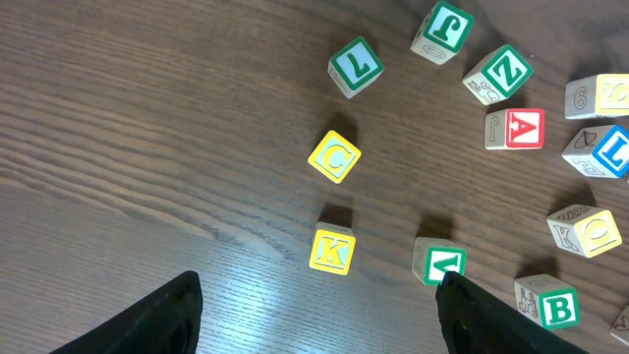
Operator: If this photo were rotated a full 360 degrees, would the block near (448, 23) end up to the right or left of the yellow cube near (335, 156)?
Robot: right
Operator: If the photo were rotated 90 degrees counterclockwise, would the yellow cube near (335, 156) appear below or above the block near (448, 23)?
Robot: below
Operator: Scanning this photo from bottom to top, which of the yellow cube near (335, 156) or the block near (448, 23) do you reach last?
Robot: the block
